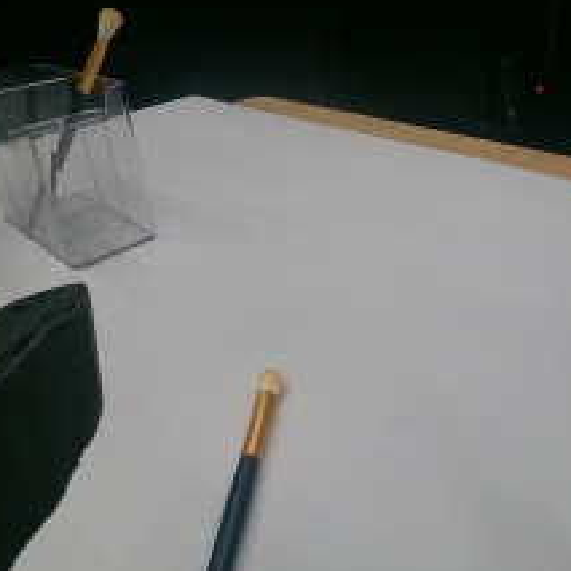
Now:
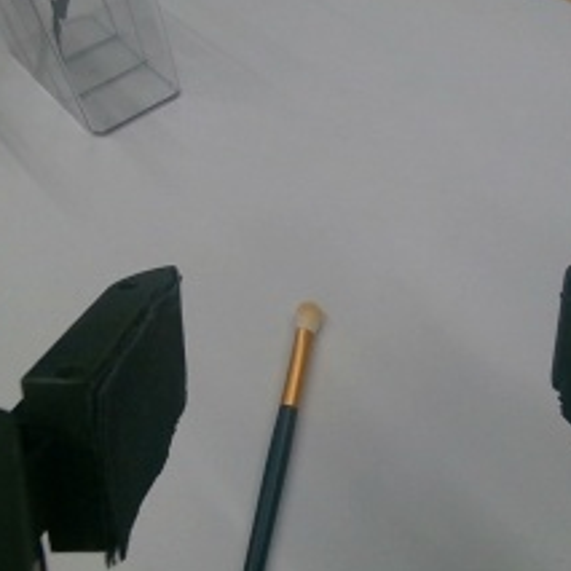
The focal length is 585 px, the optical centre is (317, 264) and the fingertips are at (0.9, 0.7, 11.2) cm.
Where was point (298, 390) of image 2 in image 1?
[260, 442]
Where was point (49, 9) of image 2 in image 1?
[48, 160]
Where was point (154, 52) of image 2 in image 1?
[135, 210]
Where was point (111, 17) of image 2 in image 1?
[100, 194]
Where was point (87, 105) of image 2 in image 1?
[69, 247]
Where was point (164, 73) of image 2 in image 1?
[143, 224]
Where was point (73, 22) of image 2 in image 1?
[66, 198]
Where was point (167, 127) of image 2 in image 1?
[142, 259]
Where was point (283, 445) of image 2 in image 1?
[243, 488]
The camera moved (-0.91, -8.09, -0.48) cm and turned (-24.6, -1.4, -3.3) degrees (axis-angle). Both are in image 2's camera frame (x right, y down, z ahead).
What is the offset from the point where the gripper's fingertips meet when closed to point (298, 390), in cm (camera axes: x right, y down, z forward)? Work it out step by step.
Same point in image 1: (260, 442)
Lens distortion: small
Corrected for the turn = (260, 442) rotated by (24.6, 1.4, 3.3) degrees = (274, 182)
Disparity in y = 182 − 390 = -208 px
Pixels from centre = 182 − 264 = -82 px
Depth = (focal length × move down − pixels from centre × move ahead) / disparity = (585 × (-8.09) − (-82) × (-0.48)) / (-208) = (-4732.65 − 39.36) / (-208) = -4772.01 / (-208) = 22.9 cm
Right of the camera = (x − centre x) × depth / focal length = (298 − 317) × 22.9 / 585 = -0.7 cm
Down from the camera = (y − centre y) × depth / focal length = (390 − 264) × 22.9 / 585 = 4.9 cm
Offset = (right, down, depth) − fingertips = (-0.7, 4.9, 22.9) − (0.9, 0.7, 11.2) = (-1.6, 4.2, 11.7) cm
Between the fingers? no
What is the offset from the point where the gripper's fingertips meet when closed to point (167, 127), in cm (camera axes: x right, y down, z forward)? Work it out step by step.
Same point in image 1: (142, 259)
Lens distortion: small
Corrected for the turn = (142, 259) rotated by (24.6, 1.4, 3.3) degrees = (148, -20)
Disparity in y = -20 − 127 = -147 px
Pixels from centre = -20 − 264 = -284 px
Depth = (focal length × move down − pixels from centre × move ahead) / disparity = (585 × (-8.09) − (-284) × (-0.48)) / (-147) = (-4732.65 − 136.32) / (-147) = -4868.97 / (-147) = 33.1 cm
Right of the camera = (x − centre x) × depth / focal length = (167 − 317) × 33.1 / 585 = -8.5 cm
Down from the camera = (y − centre y) × depth / focal length = (127 − 264) × 33.1 / 585 = -7.8 cm
Offset = (right, down, depth) − fingertips = (-8.5, -7.8, 33.1) − (0.9, 0.7, 11.2) = (-9.4, -8.5, 21.9) cm
Between the fingers? no
